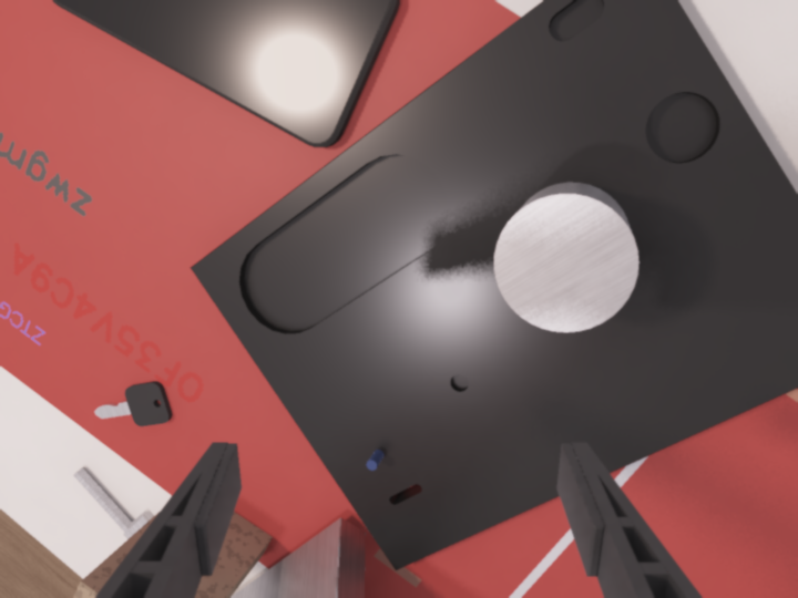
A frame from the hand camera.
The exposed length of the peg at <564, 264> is 5 cm.
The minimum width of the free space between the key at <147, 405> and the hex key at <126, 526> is 3 cm.
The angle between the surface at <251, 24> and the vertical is 90°.
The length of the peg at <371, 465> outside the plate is 1 cm.
